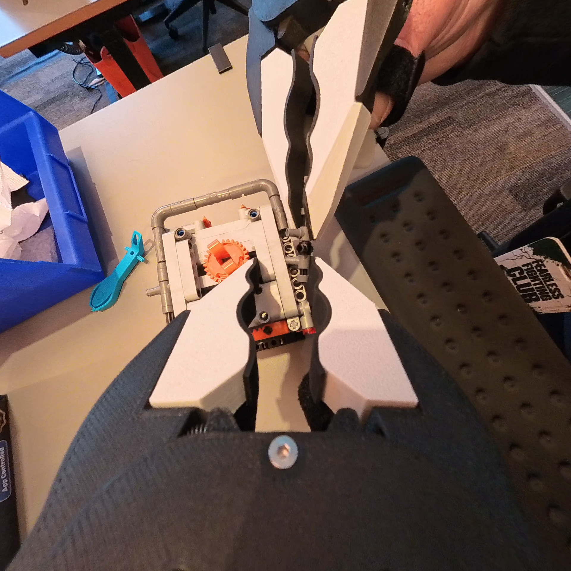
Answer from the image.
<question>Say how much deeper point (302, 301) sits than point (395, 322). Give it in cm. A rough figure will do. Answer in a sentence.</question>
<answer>The additional distance from the camera to point (302, 301), beyond point (395, 322), is 6 cm.</answer>
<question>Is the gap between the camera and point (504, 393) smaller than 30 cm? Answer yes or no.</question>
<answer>yes</answer>
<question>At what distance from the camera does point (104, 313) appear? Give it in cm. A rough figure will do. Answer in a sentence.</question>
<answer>The camera is separated from point (104, 313) by 26 cm.</answer>
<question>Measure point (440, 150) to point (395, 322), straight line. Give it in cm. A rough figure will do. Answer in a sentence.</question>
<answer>In the real scene, point (440, 150) and point (395, 322) are separated by 163 cm, point to point.</answer>
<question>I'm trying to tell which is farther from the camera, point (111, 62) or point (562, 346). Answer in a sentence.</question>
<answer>Between point (562, 346) and point (111, 62), the one that lies farther from the camera is point (111, 62).</answer>
